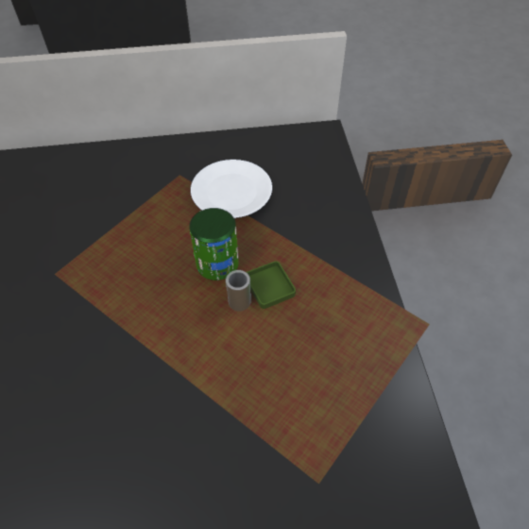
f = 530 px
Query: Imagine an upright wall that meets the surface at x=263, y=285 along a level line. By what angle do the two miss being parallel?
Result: around 90°
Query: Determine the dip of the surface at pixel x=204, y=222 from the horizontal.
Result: around 0°
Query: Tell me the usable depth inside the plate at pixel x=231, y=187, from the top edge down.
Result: around 1.0 cm
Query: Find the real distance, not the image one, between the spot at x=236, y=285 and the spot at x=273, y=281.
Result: around 7.0 cm
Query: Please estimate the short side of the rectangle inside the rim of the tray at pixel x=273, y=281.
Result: around 6.0 cm
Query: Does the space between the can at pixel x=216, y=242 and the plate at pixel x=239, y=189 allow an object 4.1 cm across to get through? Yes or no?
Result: yes
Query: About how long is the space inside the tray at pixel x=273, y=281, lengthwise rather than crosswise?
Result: around 6.8 cm
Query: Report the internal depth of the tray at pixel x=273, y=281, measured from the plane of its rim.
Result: around 1.1 cm
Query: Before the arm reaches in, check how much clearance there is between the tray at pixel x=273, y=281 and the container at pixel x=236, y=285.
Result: around 0.8 cm
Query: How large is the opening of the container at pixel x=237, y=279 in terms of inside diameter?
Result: around 3.0 cm
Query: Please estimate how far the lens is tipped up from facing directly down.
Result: around 37°
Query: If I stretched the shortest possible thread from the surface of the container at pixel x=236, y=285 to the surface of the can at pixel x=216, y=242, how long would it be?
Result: around 3.2 cm
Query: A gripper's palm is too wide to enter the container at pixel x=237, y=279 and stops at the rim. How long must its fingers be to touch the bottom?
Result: around 5.5 cm
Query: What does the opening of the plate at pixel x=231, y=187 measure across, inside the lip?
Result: around 14.8 cm
